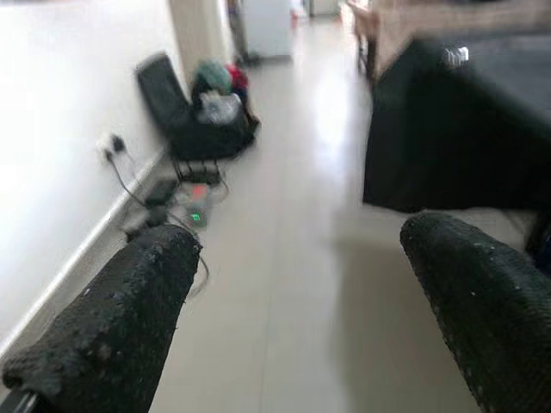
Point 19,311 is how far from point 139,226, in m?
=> That's roughly 0.466 meters.
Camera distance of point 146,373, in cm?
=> It's 6.9 centimeters away.
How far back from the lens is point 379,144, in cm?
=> Roughly 92.4 centimeters.
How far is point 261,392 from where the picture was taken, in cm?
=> Estimated at 83.1 centimeters.
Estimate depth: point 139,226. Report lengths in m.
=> Somewhere near 1.317 meters.
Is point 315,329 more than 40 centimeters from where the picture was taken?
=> yes
